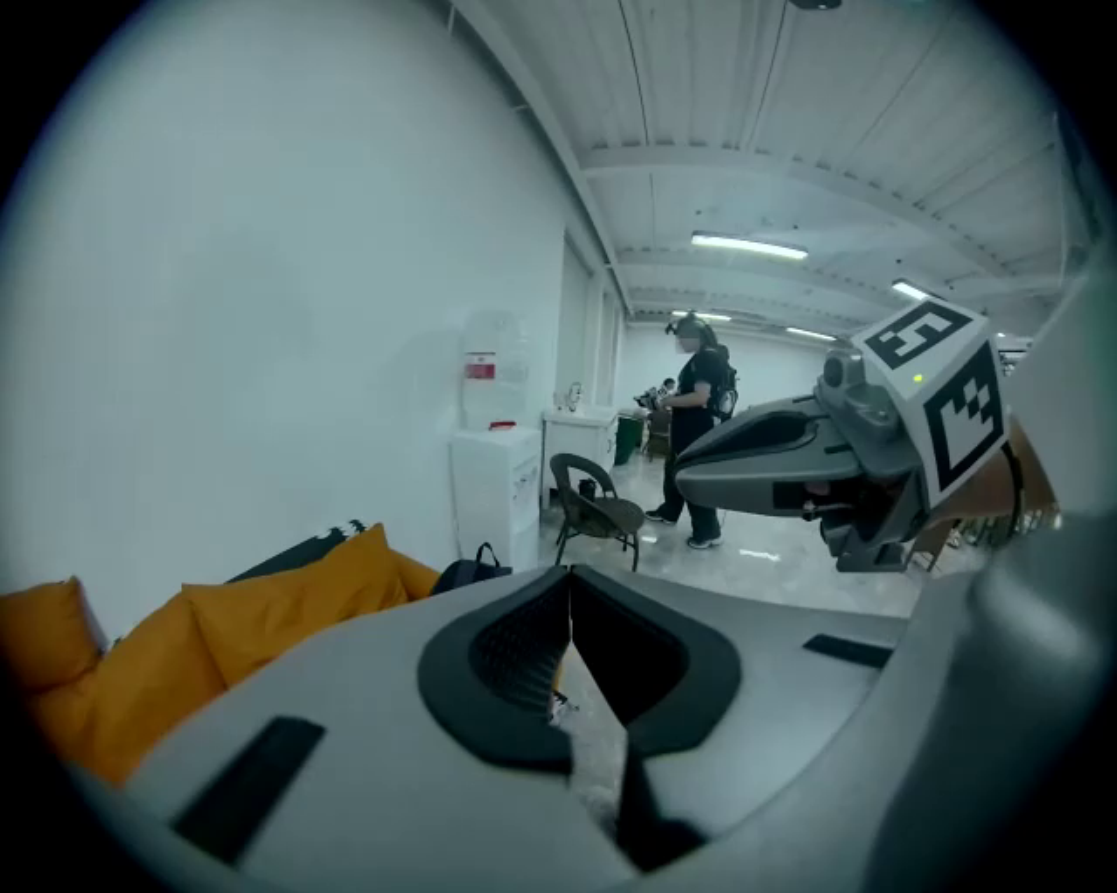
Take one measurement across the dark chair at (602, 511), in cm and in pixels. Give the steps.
True size ≈ 44.4 cm
Edges: (561, 508), (645, 516)
Size in the image = √((645 − 561)² + (516 − 508)²) = 84 px
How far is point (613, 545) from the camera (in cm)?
175.0
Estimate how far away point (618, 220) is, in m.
2.337
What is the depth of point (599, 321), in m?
3.324
